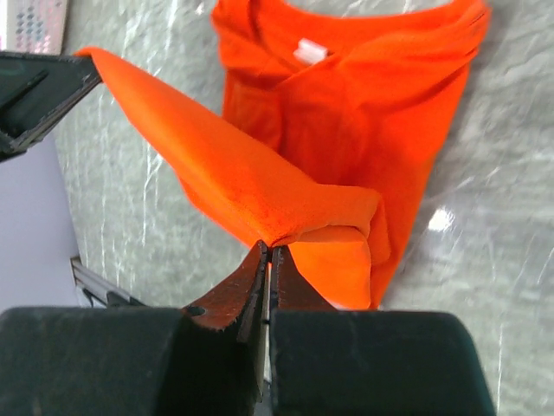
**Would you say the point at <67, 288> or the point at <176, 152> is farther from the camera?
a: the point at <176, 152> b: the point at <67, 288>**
b: the point at <67, 288>

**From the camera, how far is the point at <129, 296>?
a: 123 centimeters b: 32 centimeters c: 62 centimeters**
c: 62 centimeters

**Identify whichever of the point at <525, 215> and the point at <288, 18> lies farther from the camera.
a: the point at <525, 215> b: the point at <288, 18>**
b: the point at <288, 18>

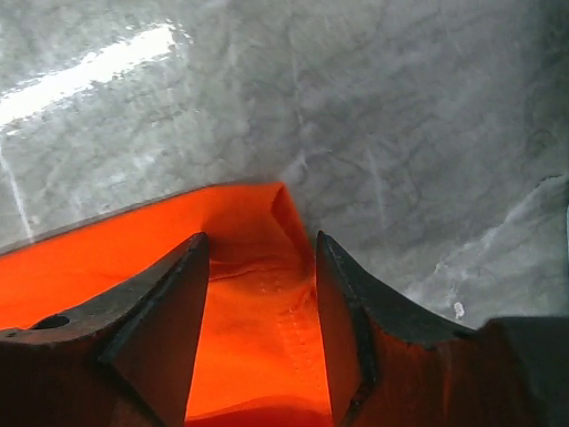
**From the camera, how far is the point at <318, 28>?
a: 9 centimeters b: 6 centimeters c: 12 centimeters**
c: 12 centimeters

